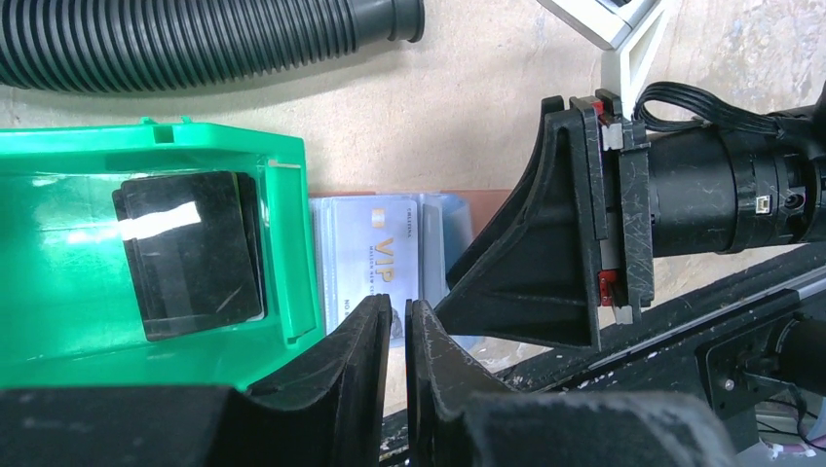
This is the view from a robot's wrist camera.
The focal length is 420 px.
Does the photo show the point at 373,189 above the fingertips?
yes
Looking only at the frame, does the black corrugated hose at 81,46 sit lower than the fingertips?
no
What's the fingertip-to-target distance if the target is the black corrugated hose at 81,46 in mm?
186
